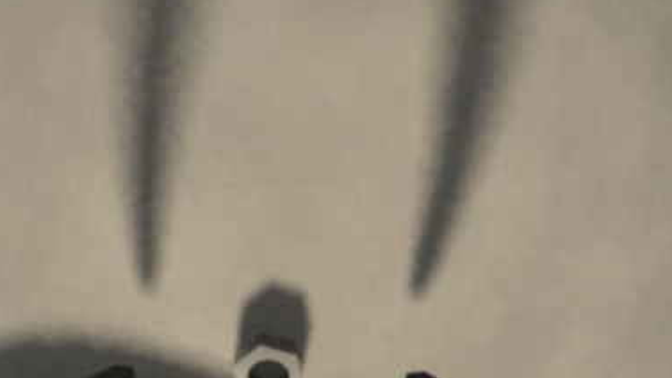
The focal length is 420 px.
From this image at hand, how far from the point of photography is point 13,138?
0.347 feet

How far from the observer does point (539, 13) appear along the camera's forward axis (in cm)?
12.9

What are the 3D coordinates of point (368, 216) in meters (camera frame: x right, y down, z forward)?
(0.010, 0.008, 0.123)

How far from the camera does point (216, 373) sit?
12.0 cm

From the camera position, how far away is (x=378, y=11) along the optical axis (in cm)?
12.1

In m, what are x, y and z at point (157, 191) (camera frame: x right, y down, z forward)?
(-0.052, 0.001, 0.114)

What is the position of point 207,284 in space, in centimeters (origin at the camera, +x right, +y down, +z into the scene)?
(-3.8, 2.9, 11.8)

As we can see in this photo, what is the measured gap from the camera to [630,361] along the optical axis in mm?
145

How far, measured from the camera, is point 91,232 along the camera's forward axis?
0.112m

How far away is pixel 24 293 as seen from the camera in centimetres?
10.9

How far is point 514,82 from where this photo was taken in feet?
0.422

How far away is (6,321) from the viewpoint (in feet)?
0.354
